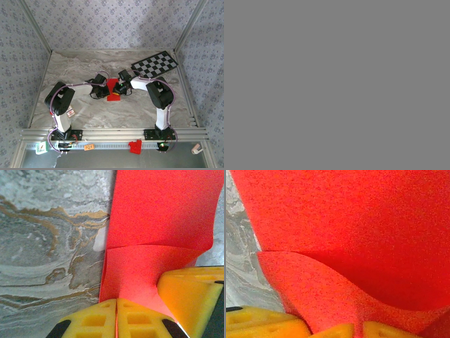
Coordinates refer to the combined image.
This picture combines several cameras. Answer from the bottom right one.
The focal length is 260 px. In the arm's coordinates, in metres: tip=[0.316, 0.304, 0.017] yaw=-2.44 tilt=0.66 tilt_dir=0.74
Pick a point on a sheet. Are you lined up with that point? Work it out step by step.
Sheet: pixel (371, 178)
Where the gripper would land, going straight down: (364, 331)
Error right in the image ≈ 0.004 m
Error up in the image ≈ 0.058 m
Image right, in the arm's axes = (cos(yaw), sin(yaw)) = (cos(-2.44), sin(-2.44)) = (-0.764, -0.645)
Image up, in the arm's axes = (-sin(yaw), cos(yaw)) = (0.645, -0.764)
Move = error right × image right + error up × image up = 0.004 × (-0.764, -0.645) + 0.058 × (0.645, -0.764) = (0.034, -0.047) m
Goal = tip + move = (0.316, 0.304) + (0.034, -0.047) = (0.350, 0.257) m
Length of the move = √(0.034² + (-0.047)²) = 0.058 m
Lined up (within 0.02 m)? 0.058 ≥ 0.02, so no
